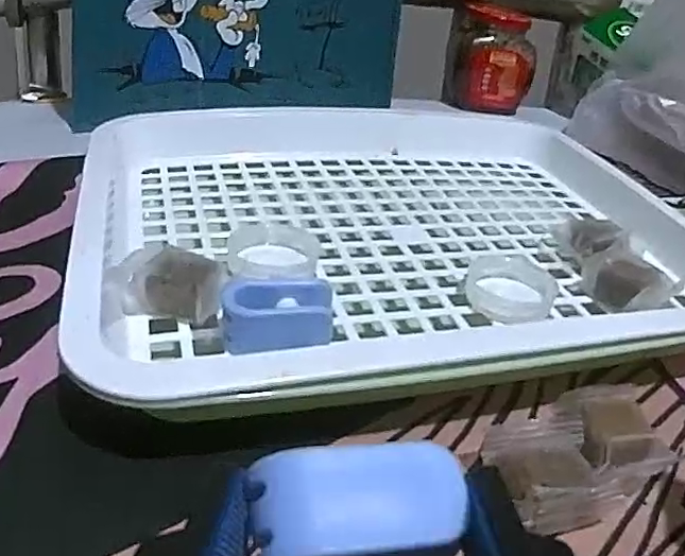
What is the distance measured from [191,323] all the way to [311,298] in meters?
0.047

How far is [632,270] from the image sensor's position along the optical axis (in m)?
0.286

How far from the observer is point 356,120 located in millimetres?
419

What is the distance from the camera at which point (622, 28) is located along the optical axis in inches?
22.59

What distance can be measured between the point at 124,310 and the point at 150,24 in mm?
299

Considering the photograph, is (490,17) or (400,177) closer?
(400,177)

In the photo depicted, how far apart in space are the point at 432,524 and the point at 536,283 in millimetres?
201

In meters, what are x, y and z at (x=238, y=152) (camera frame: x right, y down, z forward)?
(-0.065, -0.079, 0.401)

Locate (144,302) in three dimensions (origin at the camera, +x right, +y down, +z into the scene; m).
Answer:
(-0.076, 0.009, 0.244)

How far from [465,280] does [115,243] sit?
0.159m

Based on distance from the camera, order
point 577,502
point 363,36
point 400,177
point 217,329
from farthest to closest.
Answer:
point 363,36
point 400,177
point 217,329
point 577,502

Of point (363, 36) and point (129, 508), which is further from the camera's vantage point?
point (363, 36)

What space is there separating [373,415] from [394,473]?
121 millimetres

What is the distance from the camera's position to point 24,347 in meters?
0.241

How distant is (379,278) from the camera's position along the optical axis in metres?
0.292

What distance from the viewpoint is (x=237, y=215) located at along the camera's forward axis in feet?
1.088

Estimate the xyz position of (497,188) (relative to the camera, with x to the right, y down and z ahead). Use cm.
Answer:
(9.7, -5.7, 39.9)

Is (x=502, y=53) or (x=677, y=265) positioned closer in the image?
(x=677, y=265)

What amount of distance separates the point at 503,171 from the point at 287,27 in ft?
0.673

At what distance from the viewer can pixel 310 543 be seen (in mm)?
100

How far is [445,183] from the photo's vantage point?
397 mm

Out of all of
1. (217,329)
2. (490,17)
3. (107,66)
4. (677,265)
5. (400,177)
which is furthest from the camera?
(490,17)

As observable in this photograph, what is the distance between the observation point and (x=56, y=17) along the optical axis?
0.514 m
